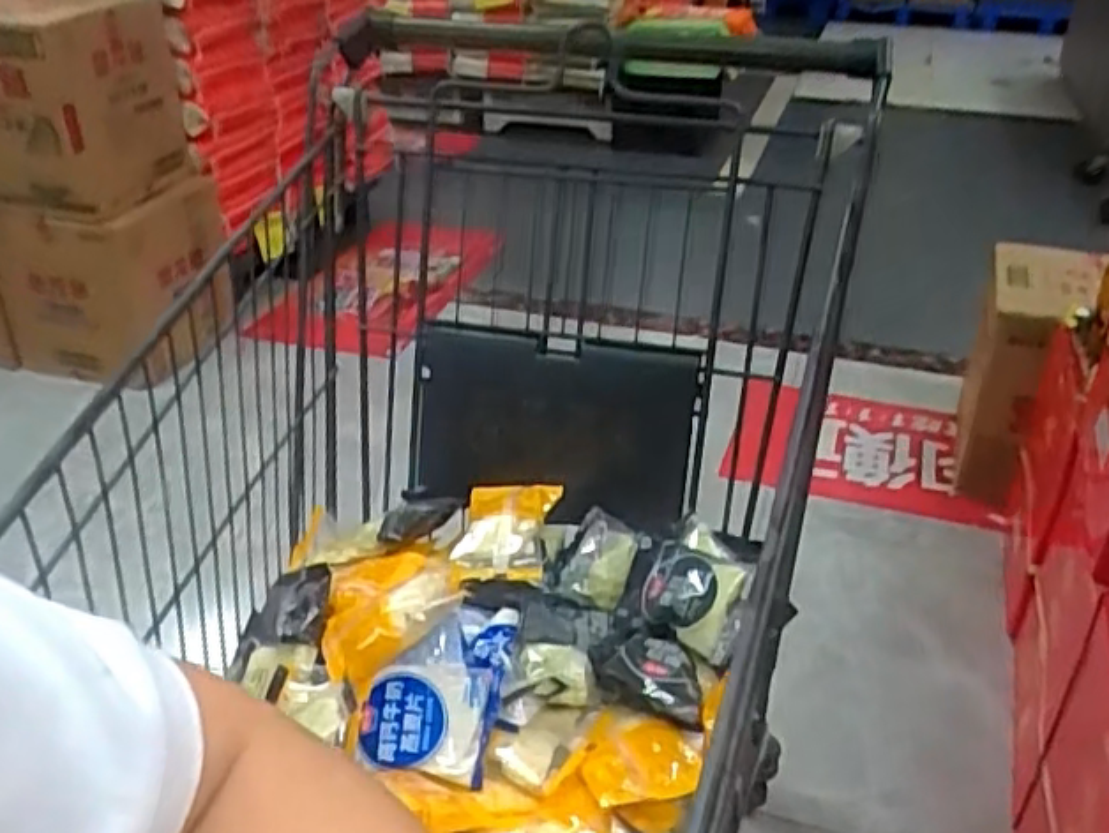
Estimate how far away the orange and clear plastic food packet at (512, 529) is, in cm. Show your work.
Endpoints: (450, 560), (562, 486)
Real span ≈ 10.5 cm
Span in the image = √((562 − 450)² + (560 − 486)²) = 134 px
Focal length ≈ 990 px
Distance from the camera = focal length × real span / span in the image = 990 × 10.5 / 134 = 77.6 cm
